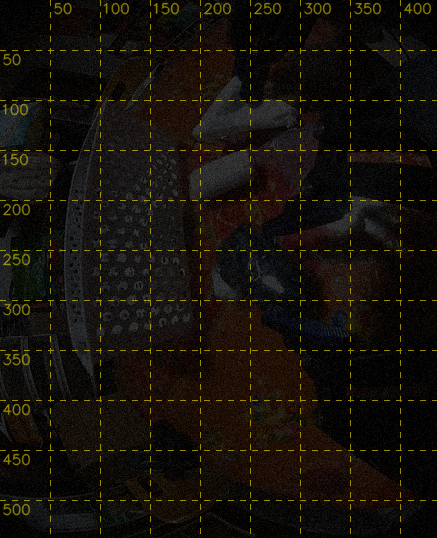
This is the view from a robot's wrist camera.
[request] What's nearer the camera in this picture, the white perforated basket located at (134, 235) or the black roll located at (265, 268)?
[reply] The black roll is nearer.
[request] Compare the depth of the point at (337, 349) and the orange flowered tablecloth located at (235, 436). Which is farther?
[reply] The orange flowered tablecloth located at (235, 436) is the farther one.
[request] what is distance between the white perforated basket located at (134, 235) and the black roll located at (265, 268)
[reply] They're about 0.118 m apart.
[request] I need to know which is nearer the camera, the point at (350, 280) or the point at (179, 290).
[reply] The point at (350, 280), by the look of it.
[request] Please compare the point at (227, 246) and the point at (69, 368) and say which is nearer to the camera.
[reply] The point at (227, 246) is in front.
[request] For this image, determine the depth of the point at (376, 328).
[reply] Roughly 0.104 m.
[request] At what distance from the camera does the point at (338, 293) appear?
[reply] That's 0.125 m.
